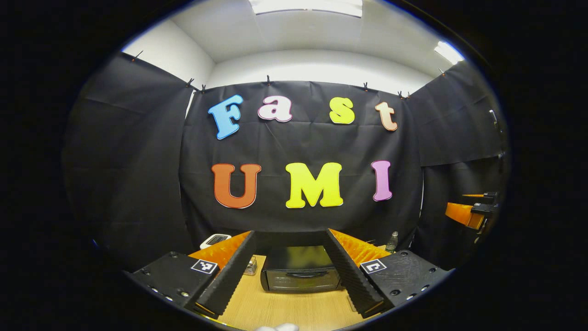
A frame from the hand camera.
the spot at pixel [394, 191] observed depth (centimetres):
76.9
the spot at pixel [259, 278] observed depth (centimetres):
45.5
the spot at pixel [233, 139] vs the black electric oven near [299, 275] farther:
spot at pixel [233, 139]
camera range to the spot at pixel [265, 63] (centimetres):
96.9
